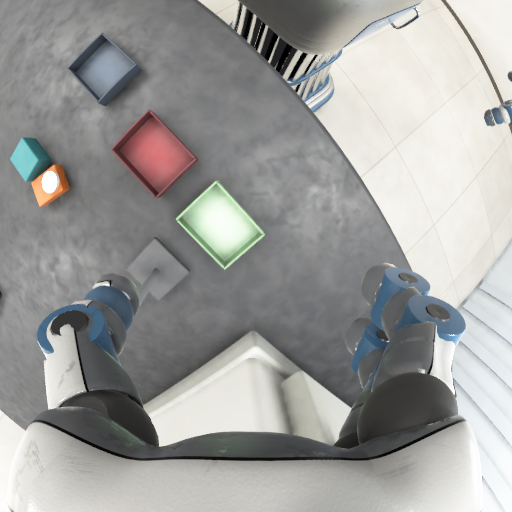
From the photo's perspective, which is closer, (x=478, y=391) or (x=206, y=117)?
(x=206, y=117)

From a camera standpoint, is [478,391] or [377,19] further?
[478,391]

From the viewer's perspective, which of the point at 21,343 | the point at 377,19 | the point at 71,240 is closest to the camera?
the point at 377,19

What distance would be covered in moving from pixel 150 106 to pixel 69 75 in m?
0.226

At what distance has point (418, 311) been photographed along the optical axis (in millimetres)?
67

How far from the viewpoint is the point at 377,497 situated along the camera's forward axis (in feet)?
0.067

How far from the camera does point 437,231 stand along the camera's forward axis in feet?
4.622

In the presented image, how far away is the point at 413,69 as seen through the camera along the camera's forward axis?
1038mm

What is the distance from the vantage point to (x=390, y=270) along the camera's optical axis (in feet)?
0.312

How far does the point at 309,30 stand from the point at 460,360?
84.73 inches

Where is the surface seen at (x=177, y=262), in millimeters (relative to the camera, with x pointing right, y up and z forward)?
(-153, -13, 473)

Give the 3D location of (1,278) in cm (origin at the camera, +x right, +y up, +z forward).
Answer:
(-70.9, -6.3, 44.2)

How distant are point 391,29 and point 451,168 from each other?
0.999m

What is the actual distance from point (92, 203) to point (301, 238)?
432mm

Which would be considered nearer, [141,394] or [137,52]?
[137,52]

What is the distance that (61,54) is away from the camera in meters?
0.301

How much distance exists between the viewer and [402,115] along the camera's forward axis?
114.0 cm

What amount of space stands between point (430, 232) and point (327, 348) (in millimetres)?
1331

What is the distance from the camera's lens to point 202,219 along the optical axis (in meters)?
0.459

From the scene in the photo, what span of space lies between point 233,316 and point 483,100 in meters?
2.333

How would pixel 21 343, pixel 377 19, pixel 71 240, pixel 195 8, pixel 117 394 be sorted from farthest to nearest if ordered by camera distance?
pixel 21 343 → pixel 71 240 → pixel 195 8 → pixel 377 19 → pixel 117 394

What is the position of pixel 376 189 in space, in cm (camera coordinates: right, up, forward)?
(67.9, 37.5, 127.5)

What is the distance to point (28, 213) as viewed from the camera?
0.407 meters
